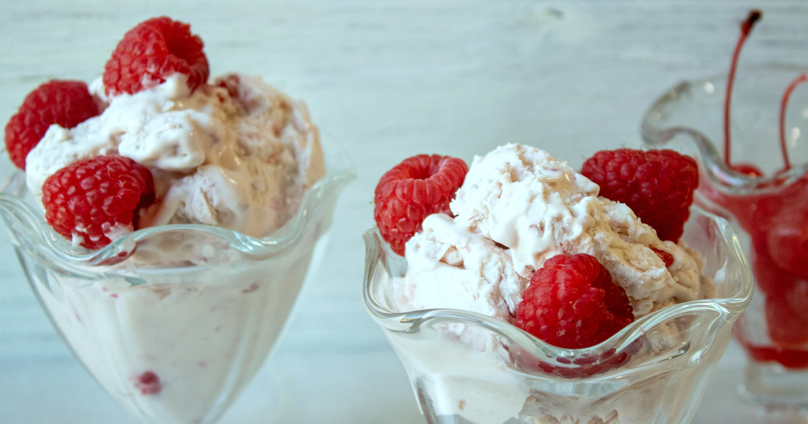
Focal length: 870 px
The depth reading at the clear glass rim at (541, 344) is 161 mm.
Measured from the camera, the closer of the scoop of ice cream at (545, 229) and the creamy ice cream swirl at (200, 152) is the scoop of ice cream.
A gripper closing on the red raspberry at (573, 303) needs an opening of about 21 mm.
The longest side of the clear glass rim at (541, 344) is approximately 74 mm.
